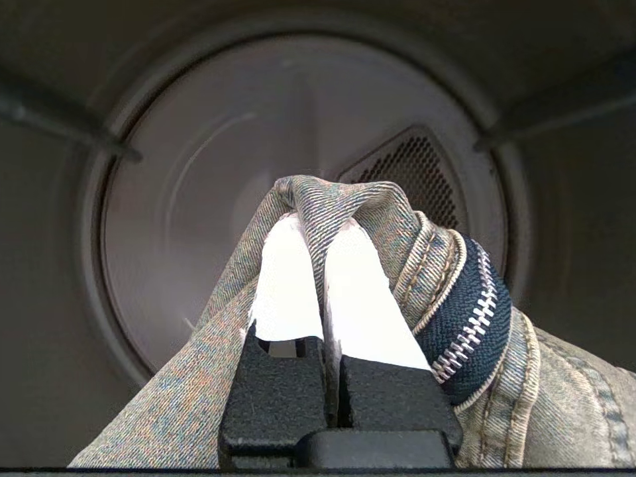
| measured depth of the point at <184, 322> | 63 cm |
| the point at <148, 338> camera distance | 62 cm |
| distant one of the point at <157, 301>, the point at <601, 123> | the point at <157, 301> |
